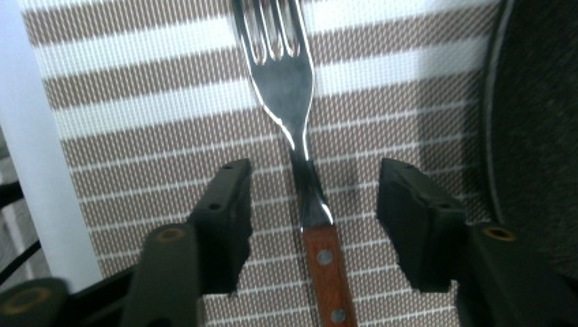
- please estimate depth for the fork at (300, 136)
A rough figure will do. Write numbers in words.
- Eleven centimetres
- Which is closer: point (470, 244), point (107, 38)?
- Point (470, 244)
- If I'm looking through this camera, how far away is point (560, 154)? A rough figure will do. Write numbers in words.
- Eleven centimetres
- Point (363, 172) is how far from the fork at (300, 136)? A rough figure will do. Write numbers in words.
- Three centimetres
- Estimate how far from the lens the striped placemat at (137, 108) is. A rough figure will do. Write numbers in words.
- Eleven centimetres
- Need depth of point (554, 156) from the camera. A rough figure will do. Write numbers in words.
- Eleven centimetres
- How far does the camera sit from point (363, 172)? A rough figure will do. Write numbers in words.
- Twelve centimetres
